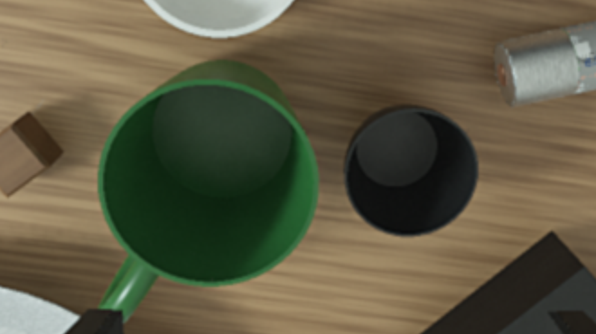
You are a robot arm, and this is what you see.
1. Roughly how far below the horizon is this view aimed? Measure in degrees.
71 deg
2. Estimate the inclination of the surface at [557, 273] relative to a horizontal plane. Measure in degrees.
90 deg
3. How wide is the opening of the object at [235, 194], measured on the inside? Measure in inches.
3 inches
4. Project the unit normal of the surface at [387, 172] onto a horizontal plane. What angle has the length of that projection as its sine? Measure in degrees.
0 deg
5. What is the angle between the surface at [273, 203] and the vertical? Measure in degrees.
5 deg
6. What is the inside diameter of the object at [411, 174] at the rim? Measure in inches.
2 inches
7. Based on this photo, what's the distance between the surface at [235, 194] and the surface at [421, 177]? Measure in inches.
3 inches
